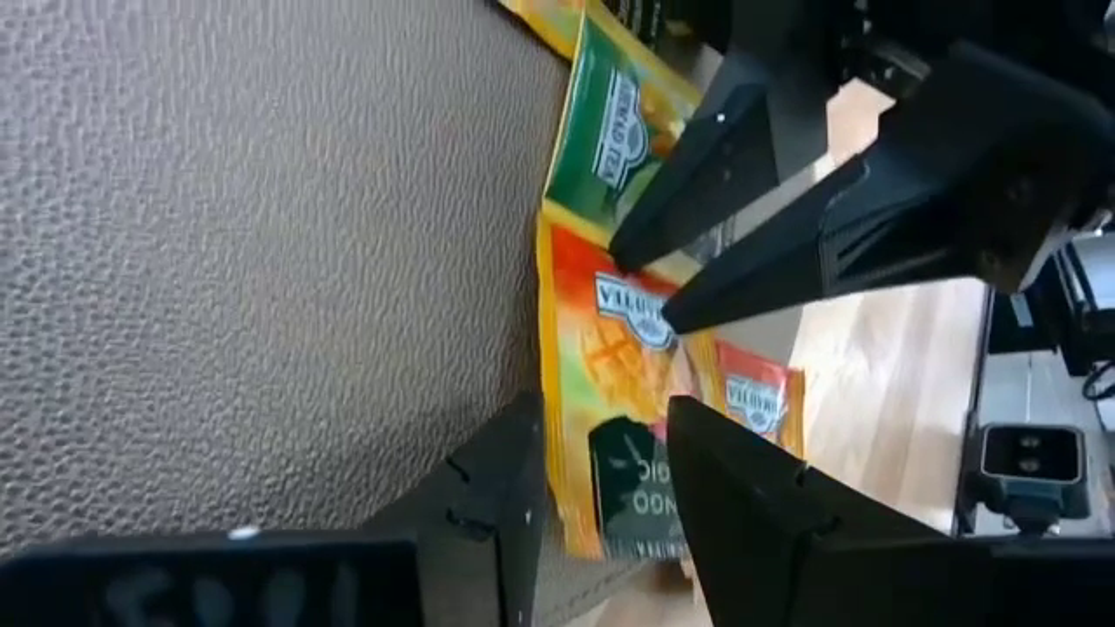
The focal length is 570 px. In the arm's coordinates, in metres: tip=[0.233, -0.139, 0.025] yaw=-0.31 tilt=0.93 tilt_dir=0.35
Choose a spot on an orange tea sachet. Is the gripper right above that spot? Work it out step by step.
Orange tea sachet: at (608, 377)
Where the gripper would land: (559, 417)
Offset right in the picture ≈ 0.016 m
Offset up in the picture ≈ 0.009 m
Picture right, in the arm's axes = (cos(yaw), sin(yaw)) = (cos(-0.31), sin(-0.31)) = (0.952, -0.305)
Picture up, in the arm's axes = (-sin(yaw), cos(yaw)) = (0.305, 0.952)
Move = offset right * picture right + offset up * picture up = 0.016 * (0.952, -0.305) + 0.009 * (0.305, 0.952) = (0.018, 0.004) m
New position = tip + move = (0.233, -0.139) + (0.018, 0.004) = (0.251, -0.135) m
Distance to move = sqrt(0.018^2 + 0.004^2) = 0.018 m
Lined up (within 0.02 m)? 0.018 < 0.02, so yes
